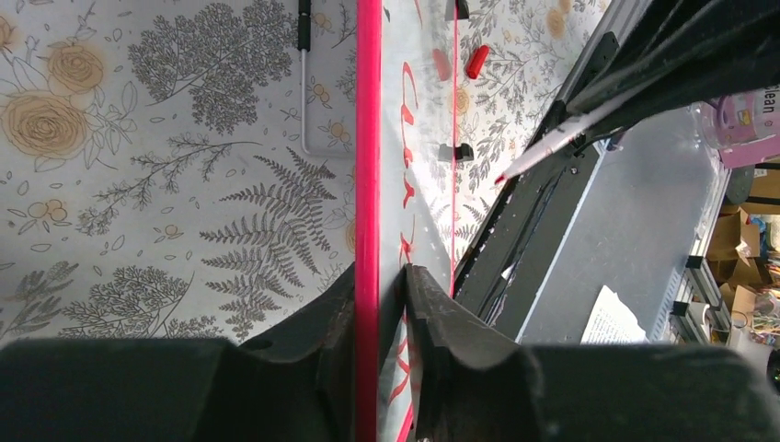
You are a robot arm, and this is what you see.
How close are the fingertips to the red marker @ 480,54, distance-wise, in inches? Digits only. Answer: 14.6
